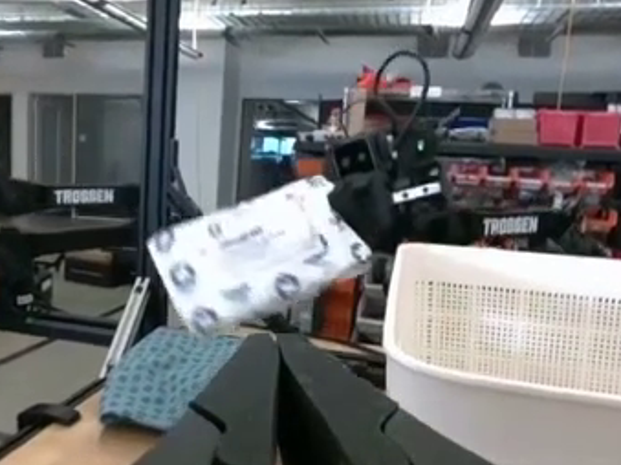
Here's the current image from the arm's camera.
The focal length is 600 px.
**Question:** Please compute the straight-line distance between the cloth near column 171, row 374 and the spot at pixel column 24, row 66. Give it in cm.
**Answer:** I get 459.4 centimeters.

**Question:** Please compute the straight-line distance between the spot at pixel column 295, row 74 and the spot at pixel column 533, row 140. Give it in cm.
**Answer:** I get 276.9 centimeters.

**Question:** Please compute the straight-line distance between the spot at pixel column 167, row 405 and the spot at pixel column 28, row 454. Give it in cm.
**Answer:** I get 13.1 centimeters.

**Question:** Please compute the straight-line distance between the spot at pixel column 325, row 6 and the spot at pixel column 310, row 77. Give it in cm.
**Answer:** I get 52.3 centimeters.

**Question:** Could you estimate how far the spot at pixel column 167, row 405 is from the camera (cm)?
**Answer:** Roughly 54.4 centimeters from the viewpoint.

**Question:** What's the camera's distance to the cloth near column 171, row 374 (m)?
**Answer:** The depth is 0.582 meters.

